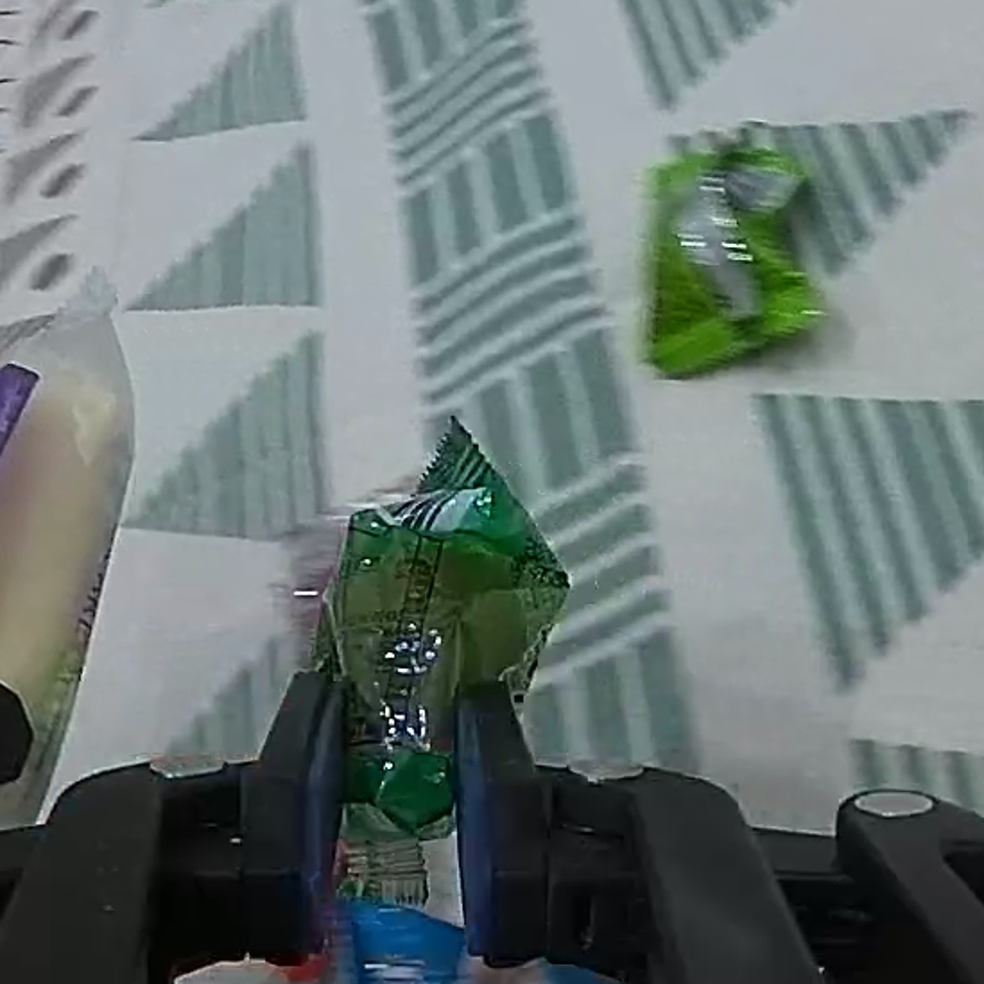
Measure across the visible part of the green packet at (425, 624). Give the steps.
Actual size ≈ 2.4 cm
Endpoints: (337, 571), (527, 686)
Size in pixels = √((527 − 337)² + (686 − 571)²) = 222 px
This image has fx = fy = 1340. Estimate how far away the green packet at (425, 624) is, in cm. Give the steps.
Distance = focal length × actual size / size in pixels = 1340 × 2.4 / 222 = 14.5 cm
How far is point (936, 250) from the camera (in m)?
0.280
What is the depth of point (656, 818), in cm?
9.3
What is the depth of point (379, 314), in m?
0.370
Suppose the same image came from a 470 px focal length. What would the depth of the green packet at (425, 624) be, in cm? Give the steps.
Distance = focal length × actual size / size in pixels = 470 × 2.4 / 222 = 5.1 cm
